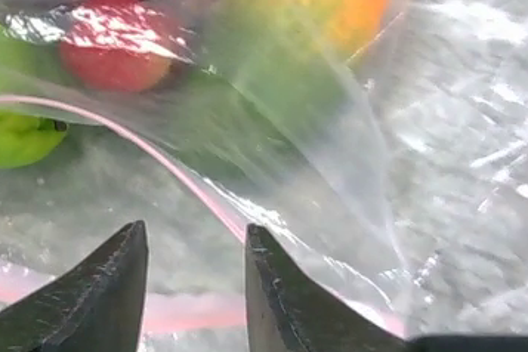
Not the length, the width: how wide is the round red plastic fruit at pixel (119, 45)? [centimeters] That'd be about 3.3 centimeters.
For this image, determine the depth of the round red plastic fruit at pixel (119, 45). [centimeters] It's about 18.7 centimeters away.
